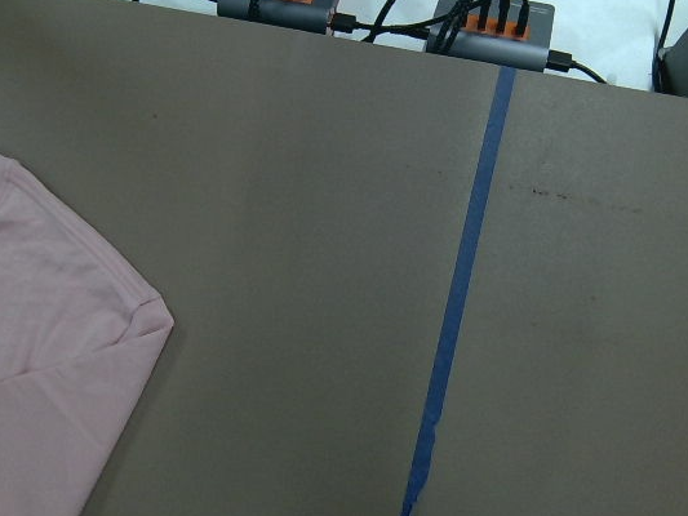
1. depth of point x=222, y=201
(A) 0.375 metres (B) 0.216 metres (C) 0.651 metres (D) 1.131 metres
(A)
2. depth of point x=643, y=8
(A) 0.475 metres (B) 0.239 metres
(A)
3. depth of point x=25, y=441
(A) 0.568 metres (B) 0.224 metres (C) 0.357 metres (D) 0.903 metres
(C)
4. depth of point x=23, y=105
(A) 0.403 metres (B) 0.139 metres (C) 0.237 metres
(A)
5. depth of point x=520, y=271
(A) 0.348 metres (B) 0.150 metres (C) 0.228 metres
(A)
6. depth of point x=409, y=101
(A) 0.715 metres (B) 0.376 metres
(B)
